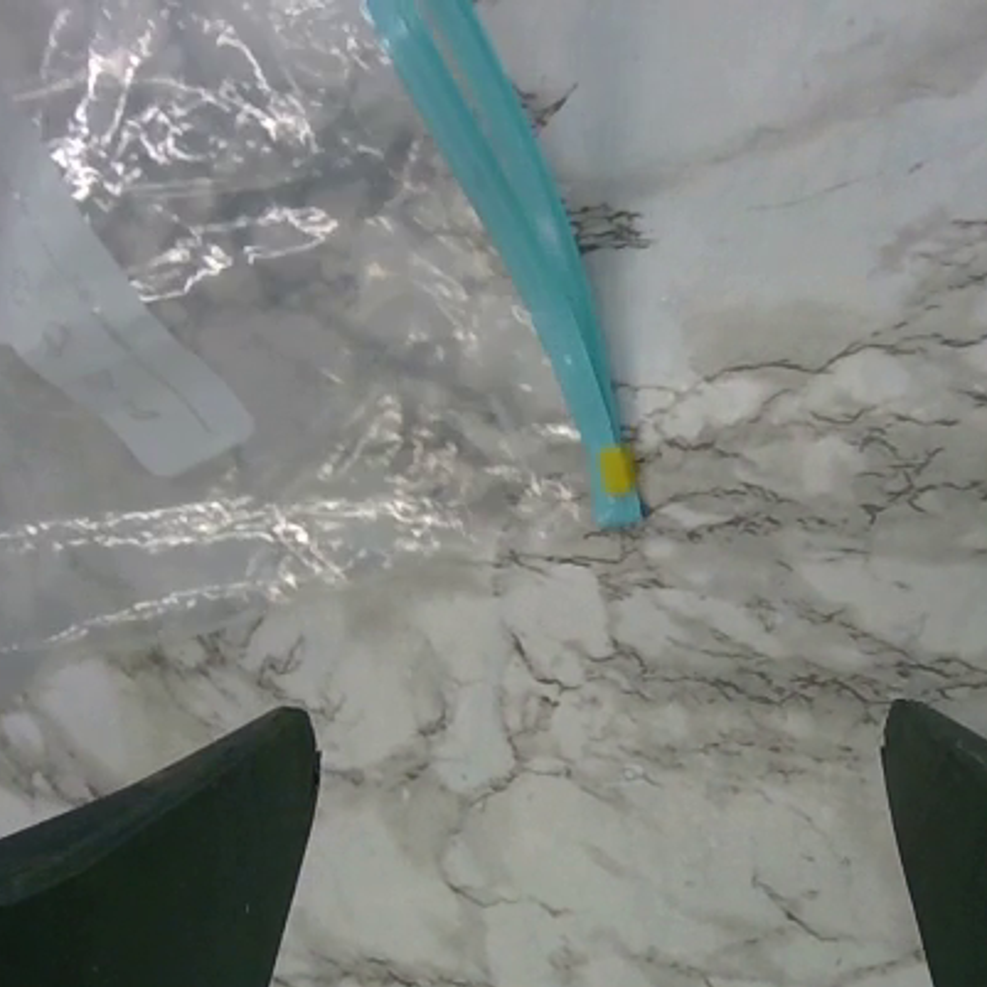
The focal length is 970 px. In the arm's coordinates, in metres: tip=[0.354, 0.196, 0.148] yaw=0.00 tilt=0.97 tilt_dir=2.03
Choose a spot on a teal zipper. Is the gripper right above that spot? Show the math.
Teal zipper: at (508, 198)
Spot straight below the gripper: (878, 650)
Offset right in the picture: about -0.101 m
Offset up in the picture: about 0.133 m
Picture right, in the arm's axes = (cos(yaw), sin(yaw)) = (cos(0.00), sin(0.00)) = (1.000, 0.000)
Picture up, in the arm's axes = (-sin(yaw), cos(yaw)) = (0.000, 1.000)
Move = offset right * picture right + offset up * picture up = -0.101 * (1.000, 0.000) + 0.133 * (0.000, 1.000) = (-0.101, 0.133) m
Target = tip + move = (0.354, 0.196) + (-0.101, 0.133) = (0.253, 0.329) m
Distance to move = sqrt((-0.101)^2 + 0.133^2) = 0.167 m
Lined up (within 0.02 m)? 0.167 >= 0.02, so no
